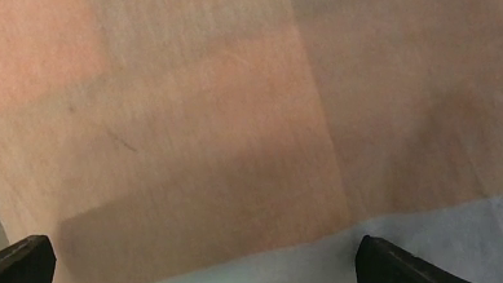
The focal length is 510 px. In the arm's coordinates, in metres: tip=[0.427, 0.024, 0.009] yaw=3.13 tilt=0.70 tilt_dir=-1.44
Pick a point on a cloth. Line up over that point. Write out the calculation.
Cloth: at (201, 75)
Where the gripper would land: (203, 243)
Gap right in the image ≈ -0.001 m
Gap up in the image ≈ 0.050 m
Image right, in the arm's axes = (cos(yaw), sin(yaw)) = (cos(3.13), sin(3.13)) = (-1.000, 0.012)
Image up, in the arm's axes = (-sin(yaw), cos(yaw)) = (-0.012, -1.000)
Move = gap right × image right + gap up × image up = -0.001 × (-1.000, 0.012) + 0.050 × (-0.012, -1.000) = (0.000, -0.050) m
Goal = tip + move = (0.427, 0.024) + (0.000, -0.050) = (0.427, -0.026) m
Distance to move = √(0.000² + (-0.050)²) = 0.050 m
Lined up before the move (within 0.02 m)? 0.050 ≥ 0.02, so no
